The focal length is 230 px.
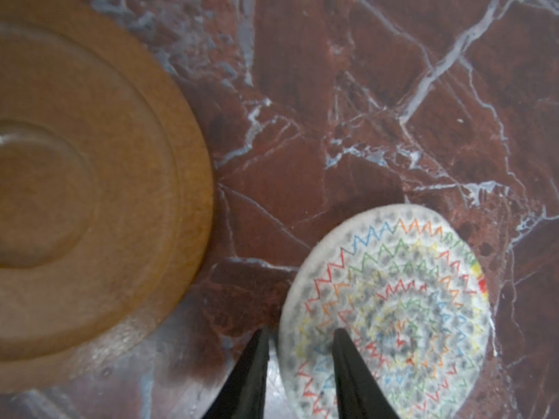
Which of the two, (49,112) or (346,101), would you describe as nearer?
(49,112)

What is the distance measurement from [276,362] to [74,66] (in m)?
0.12

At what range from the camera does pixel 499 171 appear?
0.360 ft

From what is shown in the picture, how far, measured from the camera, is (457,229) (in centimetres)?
10.9

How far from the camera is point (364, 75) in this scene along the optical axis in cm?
9.6

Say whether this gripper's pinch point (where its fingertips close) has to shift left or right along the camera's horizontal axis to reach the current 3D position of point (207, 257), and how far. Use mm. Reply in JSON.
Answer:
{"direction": "left", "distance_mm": 35}

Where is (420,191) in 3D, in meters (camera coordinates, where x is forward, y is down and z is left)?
(0.104, -0.008, -0.066)

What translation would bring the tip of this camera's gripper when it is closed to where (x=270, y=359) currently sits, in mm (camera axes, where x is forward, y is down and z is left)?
(2, 6, 11)

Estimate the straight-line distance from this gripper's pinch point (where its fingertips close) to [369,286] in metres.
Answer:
0.04

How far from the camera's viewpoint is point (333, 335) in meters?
0.10

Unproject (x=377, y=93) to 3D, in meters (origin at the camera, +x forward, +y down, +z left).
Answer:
(0.097, -0.047, -0.043)

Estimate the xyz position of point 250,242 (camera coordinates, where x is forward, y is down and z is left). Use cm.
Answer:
(9.4, 1.2, 1.1)

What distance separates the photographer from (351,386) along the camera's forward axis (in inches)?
2.51

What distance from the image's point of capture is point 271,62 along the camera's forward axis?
0.297 feet

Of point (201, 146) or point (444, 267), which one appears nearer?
point (201, 146)

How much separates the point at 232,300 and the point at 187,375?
0.03 metres

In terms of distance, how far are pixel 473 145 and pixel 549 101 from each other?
54 mm

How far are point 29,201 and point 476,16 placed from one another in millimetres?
187

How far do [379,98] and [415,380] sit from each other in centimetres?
11.8

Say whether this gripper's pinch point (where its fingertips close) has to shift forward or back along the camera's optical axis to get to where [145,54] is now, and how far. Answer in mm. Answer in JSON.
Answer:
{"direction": "back", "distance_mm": 19}

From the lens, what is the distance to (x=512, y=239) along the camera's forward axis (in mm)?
114

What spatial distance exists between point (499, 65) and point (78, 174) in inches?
7.06

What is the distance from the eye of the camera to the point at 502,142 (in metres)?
0.11

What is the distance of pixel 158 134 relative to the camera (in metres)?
0.08
